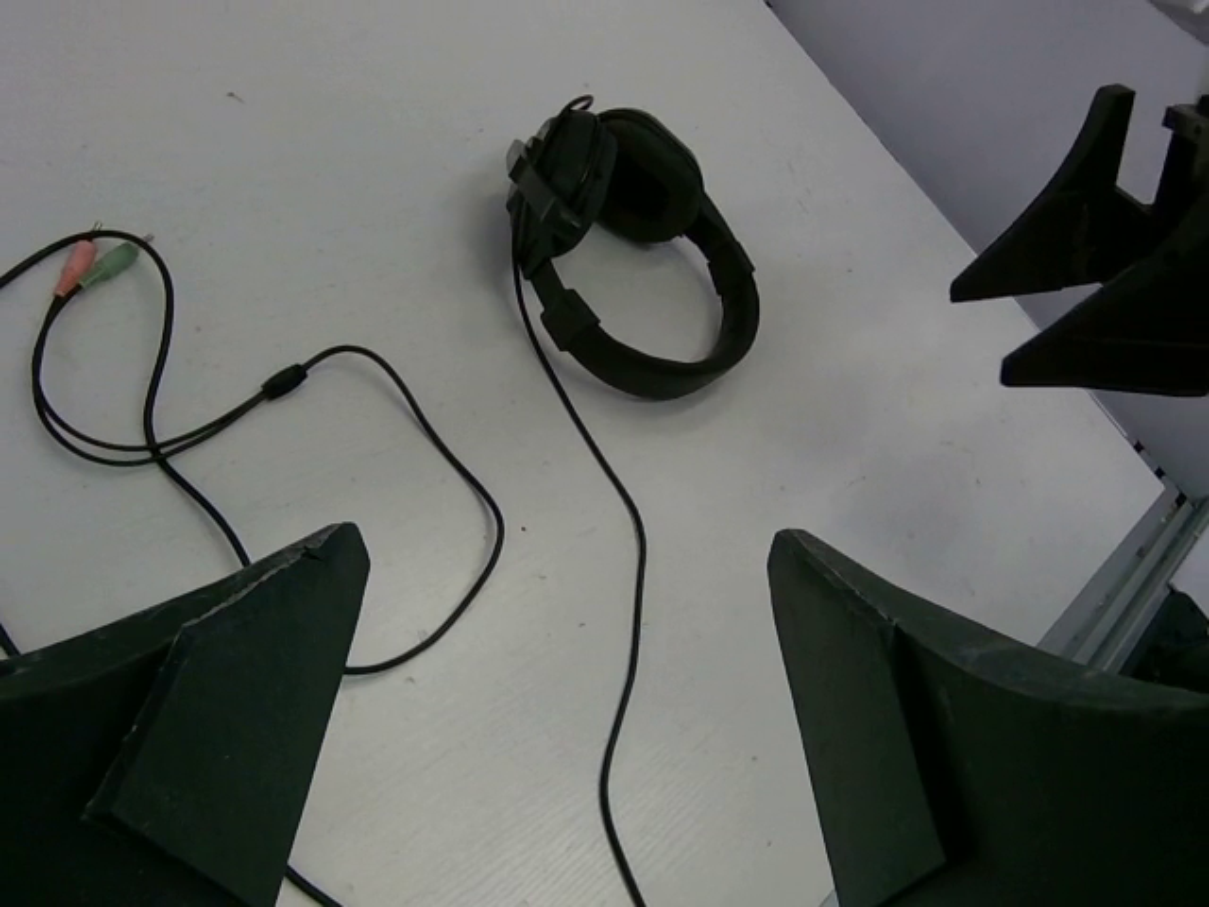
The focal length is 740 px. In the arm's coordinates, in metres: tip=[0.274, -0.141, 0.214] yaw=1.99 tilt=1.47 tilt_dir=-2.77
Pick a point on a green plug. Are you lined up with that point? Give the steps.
Green plug: at (123, 256)
Going straight down, the gripper lands at: (382, 739)
Error right in the picture ≈ -0.157 m
Error up in the picture ≈ 0.201 m
Picture right, in the arm's axes = (cos(yaw), sin(yaw)) = (cos(1.99), sin(1.99)) = (-0.407, 0.913)
Picture up, in the arm's axes = (-sin(yaw), cos(yaw)) = (-0.913, -0.407)
Move = error right × picture right + error up × picture up = -0.157 × (-0.407, 0.913) + 0.201 × (-0.913, -0.407) = (-0.120, -0.225) m
New position = tip + move = (0.274, -0.141) + (-0.120, -0.225) = (0.154, -0.366) m
Length of the move = √((-0.120)² + (-0.225)²) = 0.255 m
Lined up (within 0.02 m)? 0.255 ≥ 0.02, so no
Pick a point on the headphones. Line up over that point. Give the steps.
Headphones: at (643, 178)
Going straight down, the gripper lands at: (382, 739)
Error right in the picture ≈ 0.096 m
Error up in the picture ≈ 0.332 m
Picture right, in the arm's axes = (cos(yaw), sin(yaw)) = (cos(1.99), sin(1.99)) = (-0.407, 0.913)
Picture up, in the arm's axes = (-sin(yaw), cos(yaw)) = (-0.913, -0.407)
Move = error right × picture right + error up × picture up = 0.096 × (-0.407, 0.913) + 0.332 × (-0.913, -0.407) = (-0.342, -0.047) m
New position = tip + move = (0.274, -0.141) + (-0.342, -0.047) = (-0.068, -0.188) m
Length of the move = √((-0.342)² + (-0.047)²) = 0.345 m
Lined up already (within 0.02 m)? 0.345 ≥ 0.02, so no
